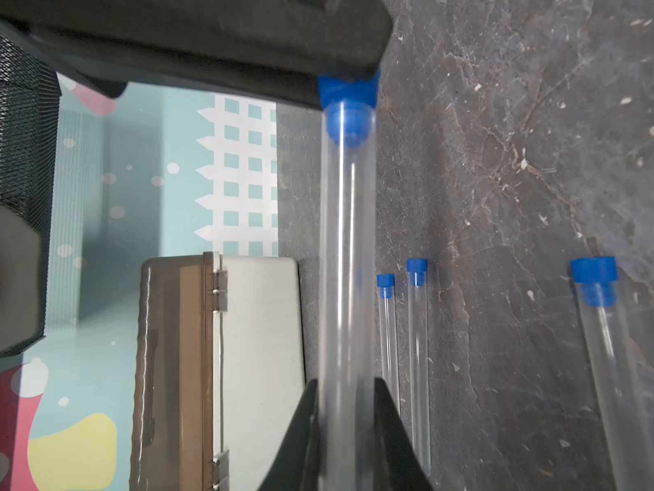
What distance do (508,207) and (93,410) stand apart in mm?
629

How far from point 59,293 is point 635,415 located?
0.661 m

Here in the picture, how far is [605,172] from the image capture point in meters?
0.119

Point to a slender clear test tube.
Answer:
(346,276)

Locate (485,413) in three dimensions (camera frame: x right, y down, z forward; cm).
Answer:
(10.2, 10.1, 17.2)

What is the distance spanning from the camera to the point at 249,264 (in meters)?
0.421

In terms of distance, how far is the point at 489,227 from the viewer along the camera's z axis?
0.170m

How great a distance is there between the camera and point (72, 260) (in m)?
0.480

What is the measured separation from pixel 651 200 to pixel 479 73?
0.120 meters

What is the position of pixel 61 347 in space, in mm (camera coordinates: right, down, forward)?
(-410, 148, 462)

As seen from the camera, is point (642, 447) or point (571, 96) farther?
point (571, 96)

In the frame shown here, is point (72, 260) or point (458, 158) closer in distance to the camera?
point (458, 158)

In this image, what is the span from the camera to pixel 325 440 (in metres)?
0.068

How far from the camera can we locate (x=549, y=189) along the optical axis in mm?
139

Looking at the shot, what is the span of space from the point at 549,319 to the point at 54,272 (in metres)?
0.641

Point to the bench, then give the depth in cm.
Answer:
(544, 170), 14.1 cm

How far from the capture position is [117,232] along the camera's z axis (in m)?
0.511

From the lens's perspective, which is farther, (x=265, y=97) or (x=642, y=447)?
(x=642, y=447)

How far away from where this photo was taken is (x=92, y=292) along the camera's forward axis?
48.7 cm
